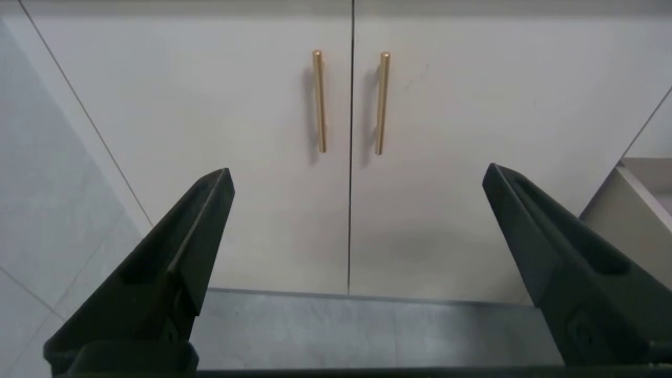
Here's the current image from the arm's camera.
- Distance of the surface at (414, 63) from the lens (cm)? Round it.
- 41cm
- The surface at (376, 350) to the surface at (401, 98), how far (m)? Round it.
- 0.61m
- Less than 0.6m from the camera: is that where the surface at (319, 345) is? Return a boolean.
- False
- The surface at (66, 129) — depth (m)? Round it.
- 0.48m
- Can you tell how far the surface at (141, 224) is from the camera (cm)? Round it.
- 63cm
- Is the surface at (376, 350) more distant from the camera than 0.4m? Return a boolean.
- True
